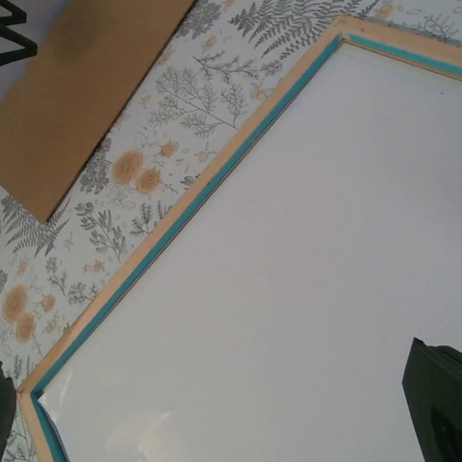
<question>how far ahead along the gripper direction is the board at pixel <401, 223></question>
<answer>~17.9 cm</answer>
<question>What direction, left or right, puts the gripper in line with the board at pixel <401, 223>?</question>
<answer>right</answer>
